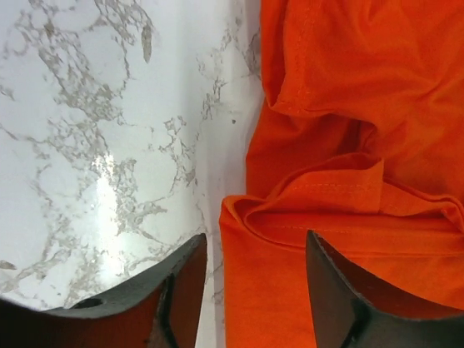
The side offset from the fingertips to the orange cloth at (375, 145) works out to 73 mm right.
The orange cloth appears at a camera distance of 198 mm.
